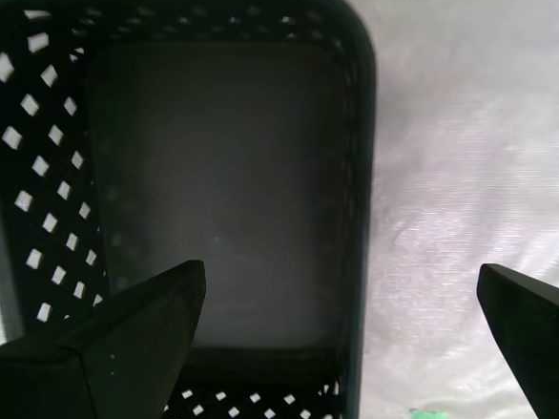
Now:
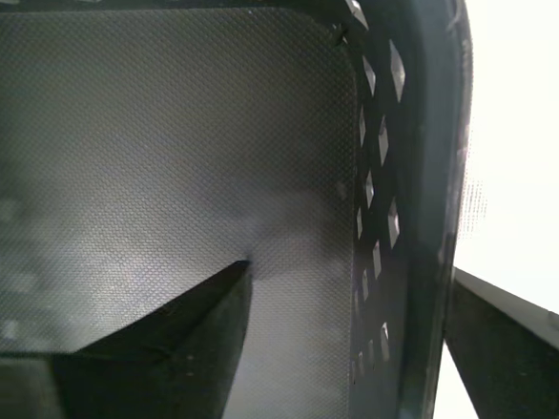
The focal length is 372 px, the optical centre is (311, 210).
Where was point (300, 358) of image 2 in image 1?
[305, 270]
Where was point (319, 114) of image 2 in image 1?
[322, 107]
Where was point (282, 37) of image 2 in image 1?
[303, 63]
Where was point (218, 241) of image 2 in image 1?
[258, 186]
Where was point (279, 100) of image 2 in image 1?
[300, 99]
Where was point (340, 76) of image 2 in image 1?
[335, 86]
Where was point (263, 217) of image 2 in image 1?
[286, 170]
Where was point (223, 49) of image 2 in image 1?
[269, 69]
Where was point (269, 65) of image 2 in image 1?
[295, 78]
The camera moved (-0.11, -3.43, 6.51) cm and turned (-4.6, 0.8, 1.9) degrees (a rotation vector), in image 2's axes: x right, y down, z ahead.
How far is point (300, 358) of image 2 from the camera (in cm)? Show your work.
Match in image 1: (305, 270)
Lens distortion: small
Without the rotation = (305, 270) rotated by (4.6, -0.8, -1.9) degrees = (301, 240)
Shift in y = 240 - 358 = -118 px
Pixels from centre = 240 - 210 = 30 px
Depth = (focal length × move down - pixels from centre × move ahead) / shift = (372 × (-3.43) - 30 × 6.51) / (-118) = (-1275.96 - 195.3) / (-118) = -1471.26 / (-118) = 12.5 cm
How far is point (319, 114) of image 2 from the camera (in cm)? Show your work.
Match in image 1: (322, 107)
Lens distortion: small
Without the rotation = (322, 107) rotated by (4.6, -0.8, -1.9) degrees = (313, 74)
Shift in y = 74 - 114 = -40 px
Pixels from centre = 74 - 210 = -136 px
Depth = (focal length × move down - pixels from centre × move ahead) / shift = (372 × (-3.43) - (-136) × 6.51) / (-40) = (-1275.96 - (-885.36)) / (-40) = -390.6 / (-40) = 9.8 cm
